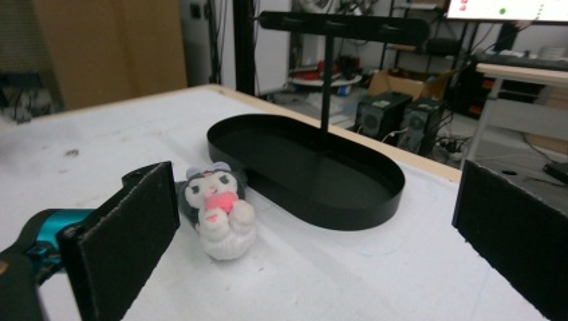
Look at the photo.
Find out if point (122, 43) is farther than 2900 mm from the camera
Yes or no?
no
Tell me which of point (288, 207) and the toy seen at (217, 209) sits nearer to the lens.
The toy seen at (217, 209) is nearer.
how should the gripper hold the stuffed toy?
gently, around its body
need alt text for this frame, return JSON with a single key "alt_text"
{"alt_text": "A small plush toy beside a black oval tray with an upright post on a table, seen between two dark gripper jaws"}
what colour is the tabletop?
white
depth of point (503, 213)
That's 72 mm.
